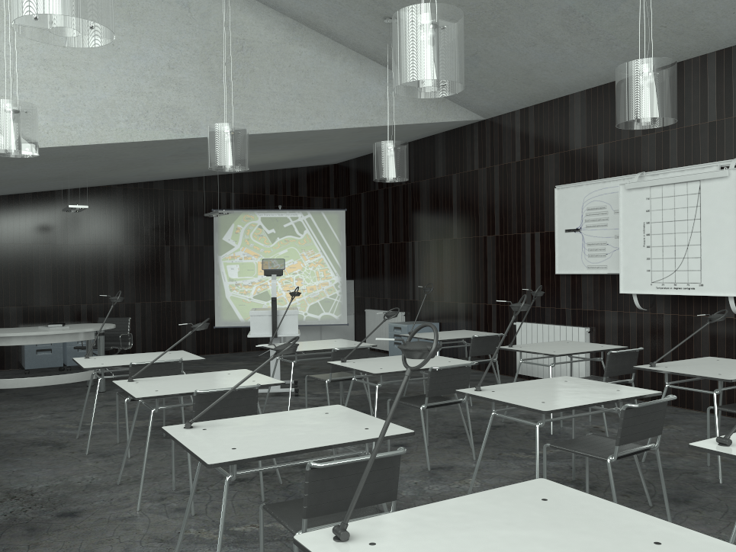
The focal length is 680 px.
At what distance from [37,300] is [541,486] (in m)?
9.13

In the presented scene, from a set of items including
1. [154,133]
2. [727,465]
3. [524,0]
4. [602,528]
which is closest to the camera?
[602,528]

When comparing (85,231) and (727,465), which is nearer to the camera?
(727,465)

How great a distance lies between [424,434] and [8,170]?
5.35 m

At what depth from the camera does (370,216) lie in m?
11.1

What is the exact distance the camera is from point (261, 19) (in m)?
7.16

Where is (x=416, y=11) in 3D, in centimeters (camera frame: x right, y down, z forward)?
(24, -128, 327)

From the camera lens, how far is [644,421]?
131 inches

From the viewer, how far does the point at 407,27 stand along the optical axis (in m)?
3.29

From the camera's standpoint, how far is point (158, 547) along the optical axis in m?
3.32

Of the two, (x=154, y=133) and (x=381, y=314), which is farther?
(x=381, y=314)

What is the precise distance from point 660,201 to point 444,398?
9.84ft

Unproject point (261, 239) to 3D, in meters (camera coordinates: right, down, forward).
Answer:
(-1.63, -0.56, 10.34)

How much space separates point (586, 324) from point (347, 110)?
11.6 ft

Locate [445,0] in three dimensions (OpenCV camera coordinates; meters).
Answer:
(0.72, -2.57, 6.31)

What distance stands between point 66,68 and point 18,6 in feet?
13.6

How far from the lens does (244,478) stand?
4397 mm

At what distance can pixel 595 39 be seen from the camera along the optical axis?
6.33m

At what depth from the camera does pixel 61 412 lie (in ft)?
21.4

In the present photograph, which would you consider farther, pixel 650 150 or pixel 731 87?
pixel 650 150

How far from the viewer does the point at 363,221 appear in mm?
11307

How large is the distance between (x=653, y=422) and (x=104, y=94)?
5.43 m

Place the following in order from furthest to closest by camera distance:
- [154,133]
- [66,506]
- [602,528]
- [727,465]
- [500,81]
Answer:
1. [500,81]
2. [154,133]
3. [727,465]
4. [66,506]
5. [602,528]
